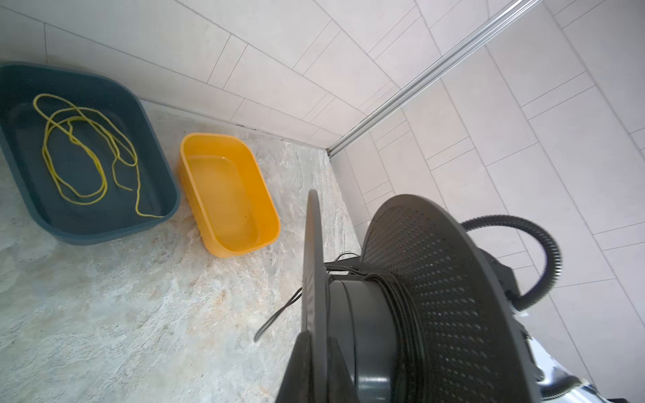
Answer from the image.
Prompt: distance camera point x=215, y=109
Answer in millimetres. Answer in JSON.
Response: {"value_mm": 581}

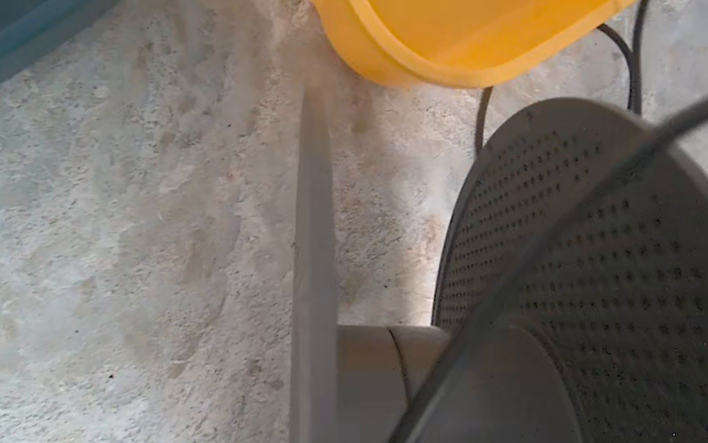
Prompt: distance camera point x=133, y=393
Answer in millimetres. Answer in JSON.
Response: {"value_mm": 233}

